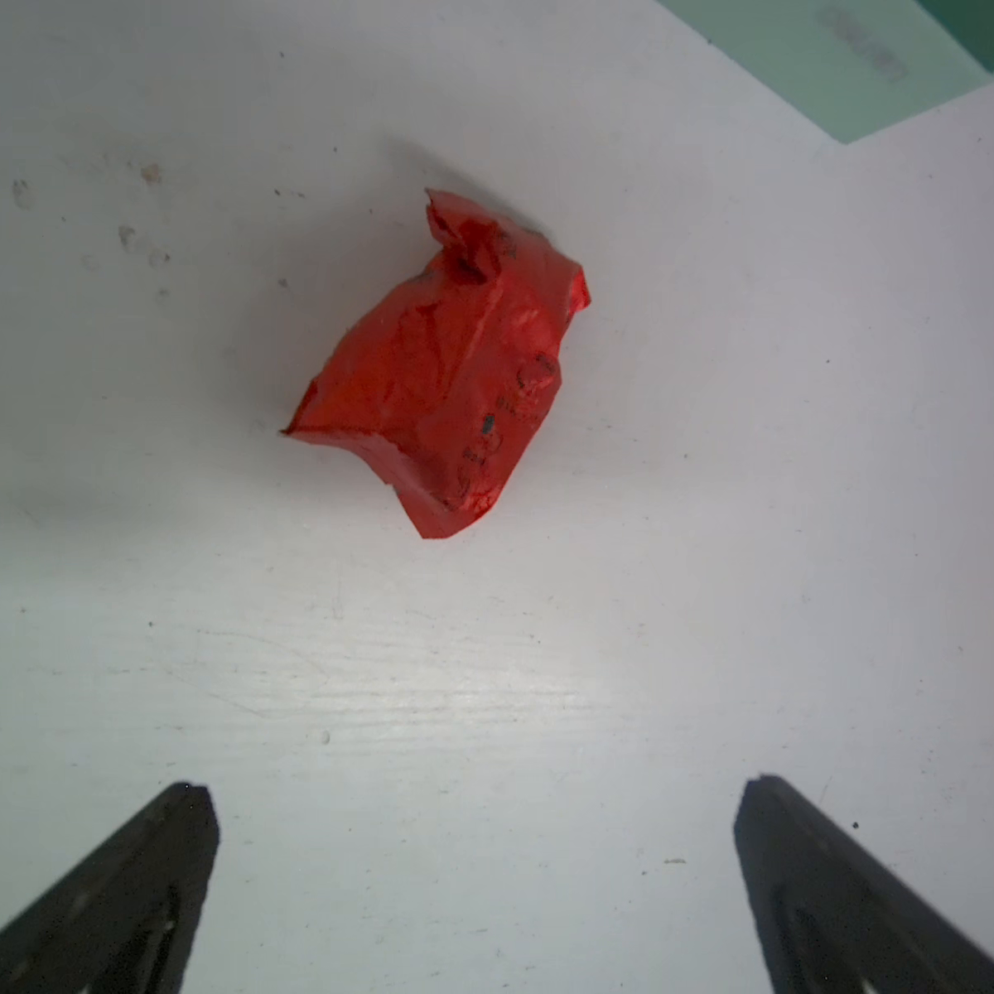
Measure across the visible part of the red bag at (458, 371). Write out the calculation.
Real span ~ 5.1 cm
Opposite edges: (366, 315), (541, 423)
Span in pixels = sqrt((541 - 366)**2 + (423 - 315)**2) = 206 px
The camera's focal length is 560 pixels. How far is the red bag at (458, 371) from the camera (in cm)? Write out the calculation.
Distance from the camera = focal length * real span / span in pixels = 560 * 5.1 / 206 = 13.9 cm
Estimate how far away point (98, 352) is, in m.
0.135
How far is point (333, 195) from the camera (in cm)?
14.4
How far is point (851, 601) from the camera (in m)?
0.217
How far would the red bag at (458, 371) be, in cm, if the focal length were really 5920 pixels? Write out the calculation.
Distance from the camera = focal length * real span / span in pixels = 5920 * 5.1 / 206 = 146.6 cm
